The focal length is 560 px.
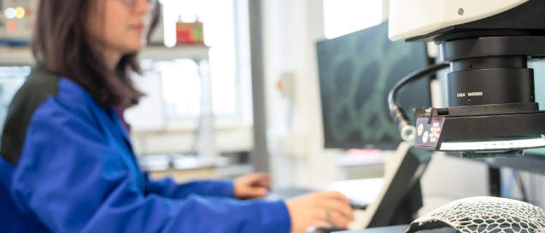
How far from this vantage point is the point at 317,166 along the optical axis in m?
2.65

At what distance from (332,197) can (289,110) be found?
1836mm

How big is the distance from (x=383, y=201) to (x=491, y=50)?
0.47 meters

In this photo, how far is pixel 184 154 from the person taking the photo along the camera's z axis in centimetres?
330

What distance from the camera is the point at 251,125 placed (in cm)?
335

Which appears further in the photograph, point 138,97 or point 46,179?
point 138,97

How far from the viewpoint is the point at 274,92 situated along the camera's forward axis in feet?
10.3

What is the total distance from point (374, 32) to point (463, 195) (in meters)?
0.49

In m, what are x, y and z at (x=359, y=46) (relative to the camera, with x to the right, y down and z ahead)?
(0.21, -0.17, 1.31)

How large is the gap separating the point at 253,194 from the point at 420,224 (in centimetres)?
83

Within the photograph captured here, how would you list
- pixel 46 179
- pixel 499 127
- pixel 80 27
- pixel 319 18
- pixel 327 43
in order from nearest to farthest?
pixel 499 127, pixel 46 179, pixel 80 27, pixel 327 43, pixel 319 18

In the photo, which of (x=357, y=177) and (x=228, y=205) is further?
(x=357, y=177)

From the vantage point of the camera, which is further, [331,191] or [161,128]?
[161,128]

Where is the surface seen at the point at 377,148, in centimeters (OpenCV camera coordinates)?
(24, 7, 127)

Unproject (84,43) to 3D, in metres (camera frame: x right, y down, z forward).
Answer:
(-0.39, -0.16, 1.21)

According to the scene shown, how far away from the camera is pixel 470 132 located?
47 cm

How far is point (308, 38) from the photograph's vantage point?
2619mm

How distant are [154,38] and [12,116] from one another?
6.15ft

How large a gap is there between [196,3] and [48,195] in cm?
266

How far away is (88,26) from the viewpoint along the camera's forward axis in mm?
1237

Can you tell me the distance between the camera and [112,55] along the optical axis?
1.34 metres

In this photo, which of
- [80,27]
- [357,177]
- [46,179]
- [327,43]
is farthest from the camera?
[357,177]

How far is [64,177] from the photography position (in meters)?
0.91
